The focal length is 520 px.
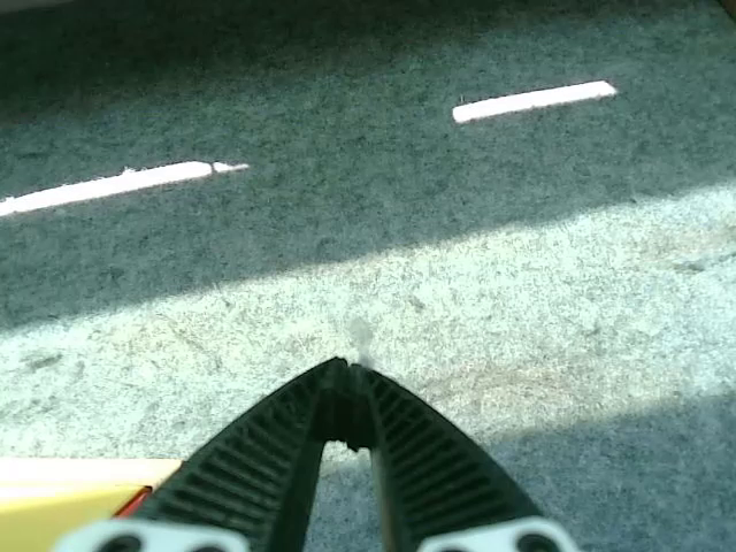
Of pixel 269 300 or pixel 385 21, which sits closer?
pixel 269 300

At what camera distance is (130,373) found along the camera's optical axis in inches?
8.67

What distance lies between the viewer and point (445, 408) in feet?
0.679

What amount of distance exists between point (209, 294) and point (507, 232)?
0.459 ft

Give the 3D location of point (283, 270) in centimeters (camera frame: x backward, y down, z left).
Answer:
(-23.9, -0.3, 4.5)

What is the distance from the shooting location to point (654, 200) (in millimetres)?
247

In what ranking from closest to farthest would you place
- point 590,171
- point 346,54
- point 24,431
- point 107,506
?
point 107,506
point 24,431
point 590,171
point 346,54

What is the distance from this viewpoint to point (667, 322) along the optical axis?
0.717 ft

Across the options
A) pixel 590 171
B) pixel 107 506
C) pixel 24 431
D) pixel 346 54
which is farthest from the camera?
pixel 346 54

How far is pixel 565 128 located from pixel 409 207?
3.69 inches

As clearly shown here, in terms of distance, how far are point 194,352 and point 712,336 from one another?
0.216m

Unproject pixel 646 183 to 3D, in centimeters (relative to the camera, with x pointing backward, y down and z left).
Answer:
(-25.2, -4.5, -12.8)

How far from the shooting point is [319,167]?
266 millimetres

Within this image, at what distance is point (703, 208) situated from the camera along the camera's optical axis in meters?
0.243

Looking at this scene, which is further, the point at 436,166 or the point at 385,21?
the point at 385,21

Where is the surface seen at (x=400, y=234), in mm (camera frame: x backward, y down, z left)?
(-245, -20, -9)

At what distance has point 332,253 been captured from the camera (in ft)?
0.792

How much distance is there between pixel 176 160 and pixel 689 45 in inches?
11.45

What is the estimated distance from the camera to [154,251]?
24.8 cm

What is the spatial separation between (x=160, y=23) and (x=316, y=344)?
0.241m

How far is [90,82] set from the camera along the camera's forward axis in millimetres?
305

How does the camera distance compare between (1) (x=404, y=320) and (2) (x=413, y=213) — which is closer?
(1) (x=404, y=320)

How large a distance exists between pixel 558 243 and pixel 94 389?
211mm
